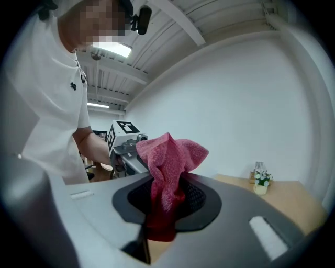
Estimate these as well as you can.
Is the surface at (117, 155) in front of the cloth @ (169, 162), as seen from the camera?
no
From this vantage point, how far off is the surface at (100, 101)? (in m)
The surface at (100, 101) sits about 3.450 m away.
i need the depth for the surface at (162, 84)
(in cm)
Close to 167.7 cm.
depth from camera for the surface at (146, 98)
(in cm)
The surface at (146, 98) sits about 217.2 cm away.
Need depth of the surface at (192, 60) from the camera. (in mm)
About 1099 mm.
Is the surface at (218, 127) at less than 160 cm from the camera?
yes
